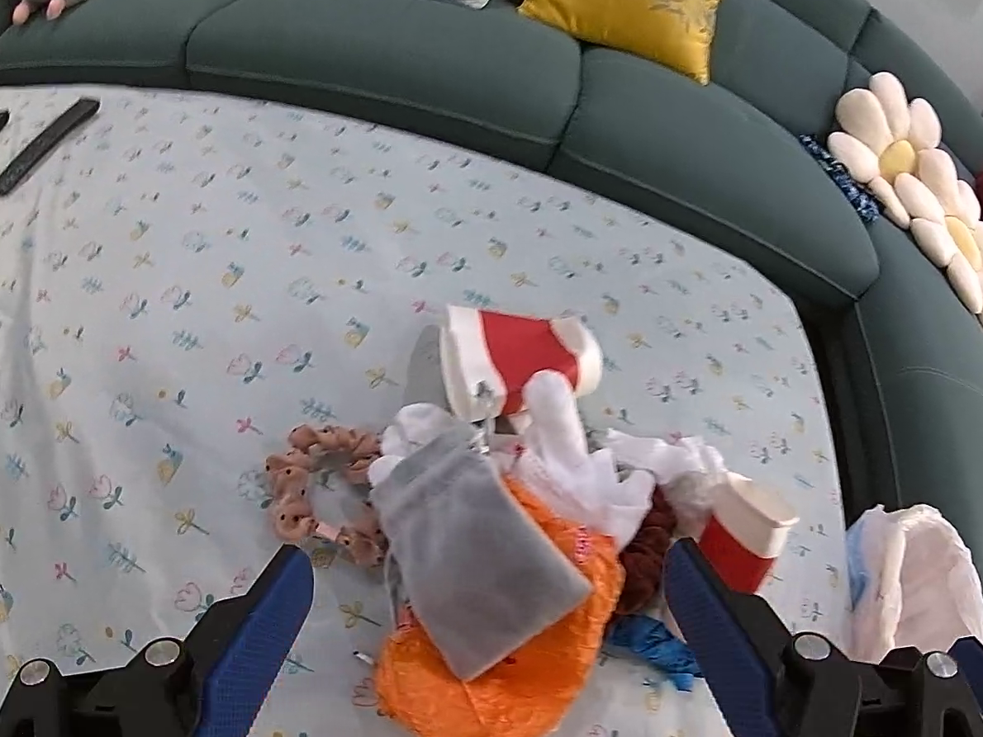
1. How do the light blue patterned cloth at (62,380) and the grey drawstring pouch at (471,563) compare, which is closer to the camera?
The grey drawstring pouch.
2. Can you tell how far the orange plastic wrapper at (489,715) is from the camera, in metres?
Approximately 0.191 metres.
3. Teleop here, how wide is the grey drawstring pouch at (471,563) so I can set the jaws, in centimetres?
Close to 9.2 centimetres.
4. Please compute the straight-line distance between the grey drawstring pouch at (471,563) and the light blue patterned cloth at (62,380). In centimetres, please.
About 26.3 centimetres apart.
